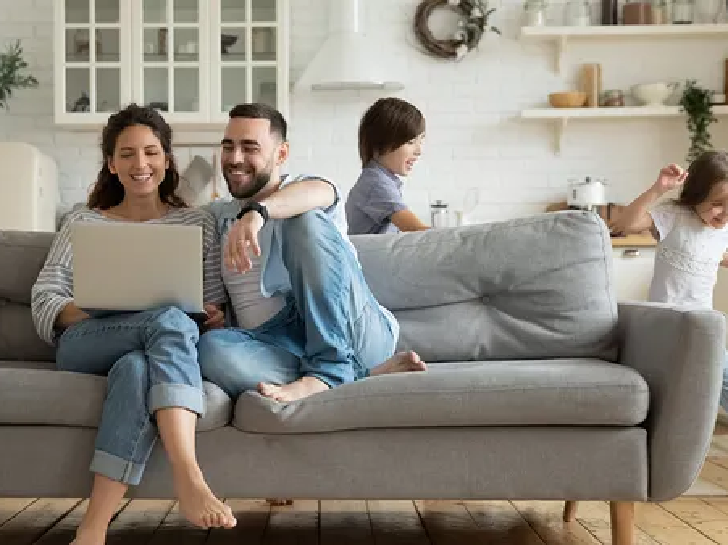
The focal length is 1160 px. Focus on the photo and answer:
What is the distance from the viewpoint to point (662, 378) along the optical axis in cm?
249

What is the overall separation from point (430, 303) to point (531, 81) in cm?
350

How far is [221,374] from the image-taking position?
2535 mm

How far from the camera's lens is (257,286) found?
2.77 meters

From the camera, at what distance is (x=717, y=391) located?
2.45 m

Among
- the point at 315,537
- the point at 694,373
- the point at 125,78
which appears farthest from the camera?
the point at 125,78

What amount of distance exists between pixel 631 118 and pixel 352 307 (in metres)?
3.93

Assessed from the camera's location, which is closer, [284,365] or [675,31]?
[284,365]

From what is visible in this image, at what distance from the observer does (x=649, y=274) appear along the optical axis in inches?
219

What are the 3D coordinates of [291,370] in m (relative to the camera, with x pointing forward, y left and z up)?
(2.62, 0.16, -0.22)

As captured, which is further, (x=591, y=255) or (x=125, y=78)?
(x=125, y=78)

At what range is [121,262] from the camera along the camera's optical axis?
2446mm

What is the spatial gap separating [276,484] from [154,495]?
259 millimetres

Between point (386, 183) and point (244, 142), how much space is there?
91 centimetres

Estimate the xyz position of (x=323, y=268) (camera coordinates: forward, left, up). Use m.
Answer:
(2.58, 0.09, 0.01)

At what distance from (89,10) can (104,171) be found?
10.5ft

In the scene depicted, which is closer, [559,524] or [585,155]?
[559,524]

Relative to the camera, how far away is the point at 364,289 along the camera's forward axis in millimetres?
2725

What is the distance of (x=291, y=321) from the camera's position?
2.73m

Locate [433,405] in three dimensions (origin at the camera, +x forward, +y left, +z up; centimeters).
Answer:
(243, -15, -28)

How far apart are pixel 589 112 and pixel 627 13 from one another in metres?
0.56

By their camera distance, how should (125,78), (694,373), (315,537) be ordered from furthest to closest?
(125,78) → (315,537) → (694,373)

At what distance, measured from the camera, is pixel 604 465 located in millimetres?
2449
